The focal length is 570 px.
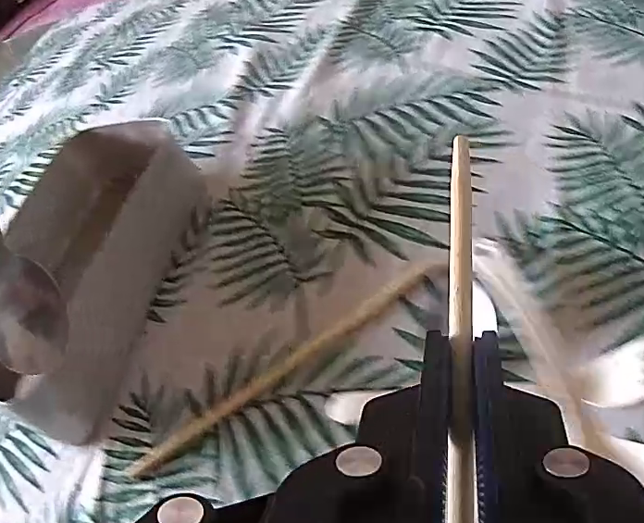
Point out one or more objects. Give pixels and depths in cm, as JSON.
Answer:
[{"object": "pale chopstick", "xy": [461, 253], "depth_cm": 13.8}, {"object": "white tray", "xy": [130, 234], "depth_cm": 31.9}]

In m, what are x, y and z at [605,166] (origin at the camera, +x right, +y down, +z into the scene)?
(0.153, -0.051, 0.279)

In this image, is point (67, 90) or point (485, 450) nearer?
point (485, 450)

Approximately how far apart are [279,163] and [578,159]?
0.627 feet

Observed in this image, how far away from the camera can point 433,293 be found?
0.27 metres

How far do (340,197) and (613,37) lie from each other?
0.744 feet

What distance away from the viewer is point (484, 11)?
41.2 centimetres

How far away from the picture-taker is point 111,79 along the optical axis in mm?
574

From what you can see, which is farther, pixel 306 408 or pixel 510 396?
pixel 306 408

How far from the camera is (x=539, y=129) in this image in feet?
1.02

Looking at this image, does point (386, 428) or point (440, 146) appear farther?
point (440, 146)

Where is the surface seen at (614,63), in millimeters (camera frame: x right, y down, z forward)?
(191, -132, 326)

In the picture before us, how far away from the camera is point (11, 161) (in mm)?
553

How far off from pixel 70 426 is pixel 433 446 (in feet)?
0.85

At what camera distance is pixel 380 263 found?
0.30 m

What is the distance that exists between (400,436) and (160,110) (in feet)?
1.49

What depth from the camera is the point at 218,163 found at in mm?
399

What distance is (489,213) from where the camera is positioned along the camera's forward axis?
289 mm
